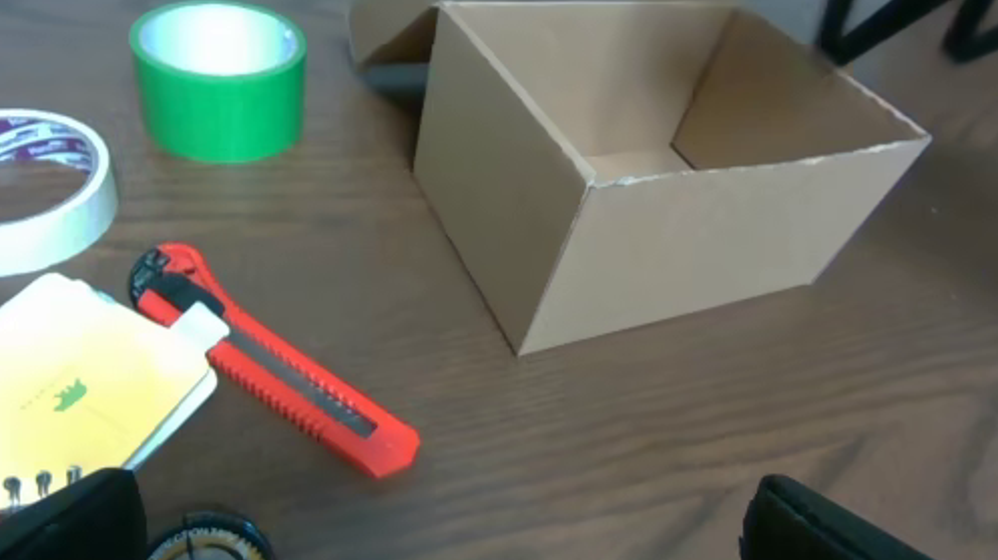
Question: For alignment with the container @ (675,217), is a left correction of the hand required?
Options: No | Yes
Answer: No

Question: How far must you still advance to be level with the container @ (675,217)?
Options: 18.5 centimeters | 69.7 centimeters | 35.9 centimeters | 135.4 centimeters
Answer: 18.5 centimeters

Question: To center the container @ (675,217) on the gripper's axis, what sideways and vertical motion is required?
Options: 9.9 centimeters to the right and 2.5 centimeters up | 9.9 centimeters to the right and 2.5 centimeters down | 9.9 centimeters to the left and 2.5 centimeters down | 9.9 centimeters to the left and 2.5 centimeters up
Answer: 9.9 centimeters to the right and 2.5 centimeters down

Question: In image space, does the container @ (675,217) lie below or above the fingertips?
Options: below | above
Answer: above

